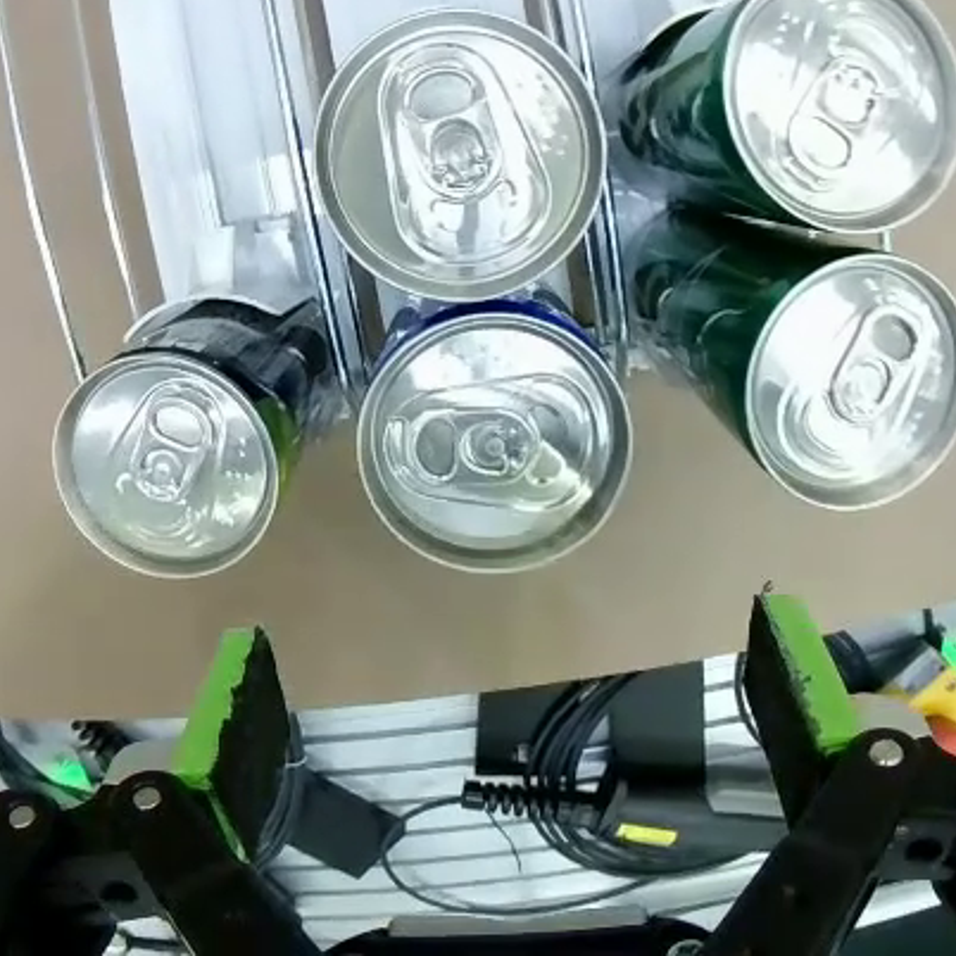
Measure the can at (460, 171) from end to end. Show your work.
True size ≈ 5.2 cm
Edges: (460, 10), (460, 300)
Apparent size = 300 − 10 = 290 px
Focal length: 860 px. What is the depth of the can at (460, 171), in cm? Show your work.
Depth = focal length × true size ÷ apparent size = 860 × 5.2 ÷ 290 = 15.4 cm
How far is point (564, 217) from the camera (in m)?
0.149
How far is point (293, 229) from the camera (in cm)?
28.0
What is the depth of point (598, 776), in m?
0.518
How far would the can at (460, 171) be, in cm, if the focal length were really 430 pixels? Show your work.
Depth = focal length × true size ÷ apparent size = 430 × 5.2 ÷ 290 = 7.7 cm
